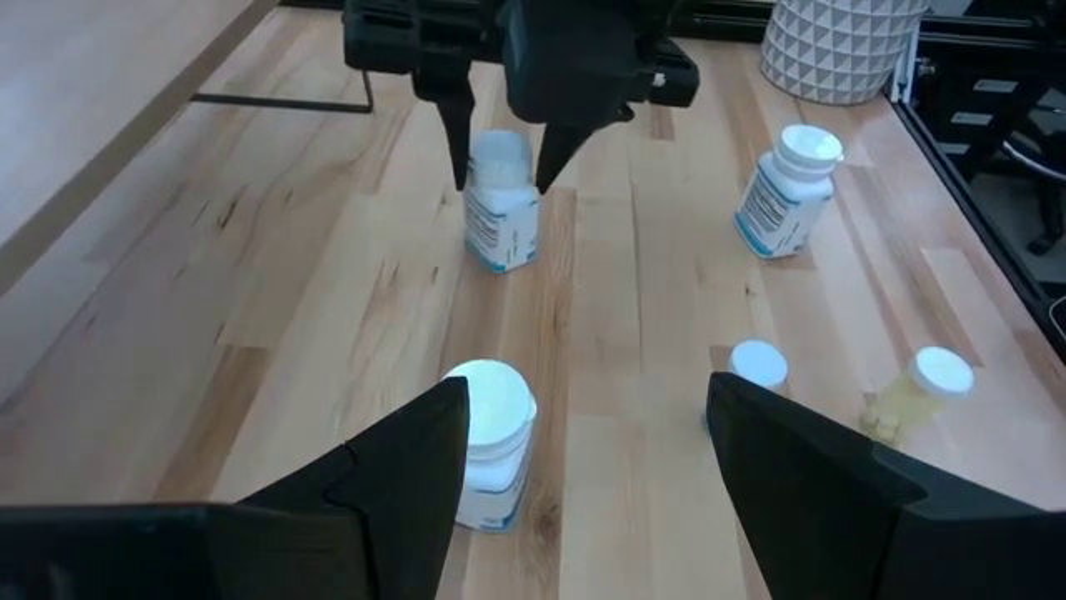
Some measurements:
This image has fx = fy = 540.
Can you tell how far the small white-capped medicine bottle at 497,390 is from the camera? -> approximately 0.217 m
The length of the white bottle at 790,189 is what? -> approximately 0.093 m
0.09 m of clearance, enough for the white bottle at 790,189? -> yes
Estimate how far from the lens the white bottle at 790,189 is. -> approximately 0.355 m
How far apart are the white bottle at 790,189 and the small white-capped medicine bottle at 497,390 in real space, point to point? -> approximately 0.255 m
